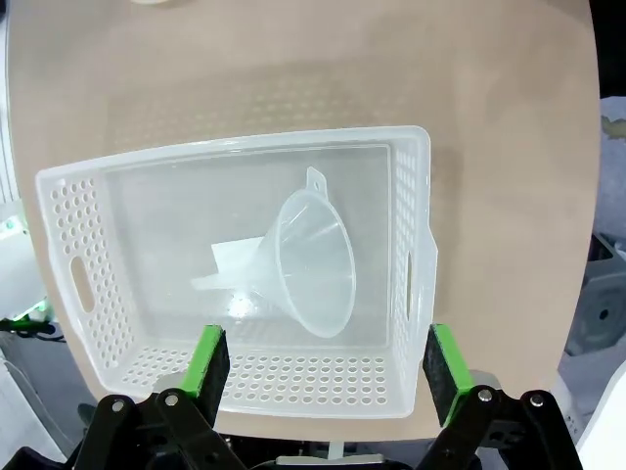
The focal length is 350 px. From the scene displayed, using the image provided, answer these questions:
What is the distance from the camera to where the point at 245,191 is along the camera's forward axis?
0.282m

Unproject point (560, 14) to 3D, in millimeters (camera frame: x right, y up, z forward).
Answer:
(202, 186, 197)

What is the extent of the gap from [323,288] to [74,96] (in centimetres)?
30.3

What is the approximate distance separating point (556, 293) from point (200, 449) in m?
0.331

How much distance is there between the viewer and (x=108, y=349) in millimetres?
292

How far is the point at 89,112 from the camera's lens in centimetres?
27.1

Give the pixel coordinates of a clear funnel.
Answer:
(315, 262)

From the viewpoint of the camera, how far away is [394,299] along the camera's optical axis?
0.985ft

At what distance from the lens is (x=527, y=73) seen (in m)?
0.222

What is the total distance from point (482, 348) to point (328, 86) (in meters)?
0.274

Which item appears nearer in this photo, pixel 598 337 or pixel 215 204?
pixel 215 204

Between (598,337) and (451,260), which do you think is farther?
(598,337)

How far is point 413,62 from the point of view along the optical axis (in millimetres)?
233

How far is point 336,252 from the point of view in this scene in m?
0.291

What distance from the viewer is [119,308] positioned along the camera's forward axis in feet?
1.041

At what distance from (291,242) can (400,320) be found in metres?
0.111

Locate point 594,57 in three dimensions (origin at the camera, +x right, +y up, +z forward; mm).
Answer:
(237, 156, 204)

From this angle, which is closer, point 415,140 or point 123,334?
point 415,140
